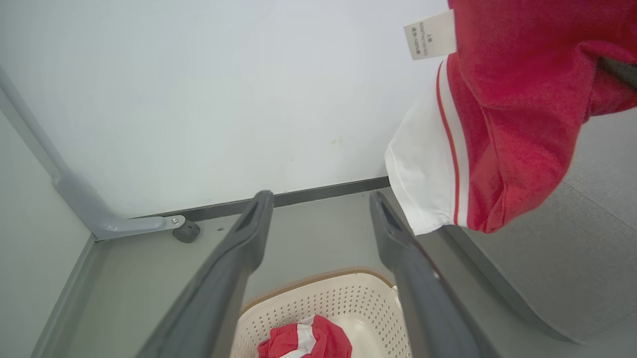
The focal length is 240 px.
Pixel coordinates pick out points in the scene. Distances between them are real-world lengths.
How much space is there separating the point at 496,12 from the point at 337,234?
23.51 inches

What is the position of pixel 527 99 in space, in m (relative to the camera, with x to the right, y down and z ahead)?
(0.130, -0.056, 0.145)

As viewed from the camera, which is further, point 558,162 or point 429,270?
point 558,162

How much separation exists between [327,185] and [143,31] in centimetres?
55.9

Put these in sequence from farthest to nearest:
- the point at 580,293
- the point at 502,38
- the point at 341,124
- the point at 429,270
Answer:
the point at 341,124, the point at 580,293, the point at 502,38, the point at 429,270

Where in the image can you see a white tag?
(430, 34)

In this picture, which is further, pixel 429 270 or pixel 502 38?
pixel 502 38

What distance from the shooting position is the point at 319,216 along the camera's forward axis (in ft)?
2.387

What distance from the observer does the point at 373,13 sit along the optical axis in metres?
0.490

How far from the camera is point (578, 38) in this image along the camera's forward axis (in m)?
0.123

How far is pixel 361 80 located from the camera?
577mm

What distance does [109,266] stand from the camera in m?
0.569

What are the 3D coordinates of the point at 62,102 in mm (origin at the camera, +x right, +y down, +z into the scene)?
(-489, -165, 426)

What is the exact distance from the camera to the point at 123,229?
1.865ft

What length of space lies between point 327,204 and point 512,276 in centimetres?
48.7

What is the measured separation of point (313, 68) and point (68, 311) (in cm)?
71.1

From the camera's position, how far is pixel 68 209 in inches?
19.51

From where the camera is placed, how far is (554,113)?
14.0cm
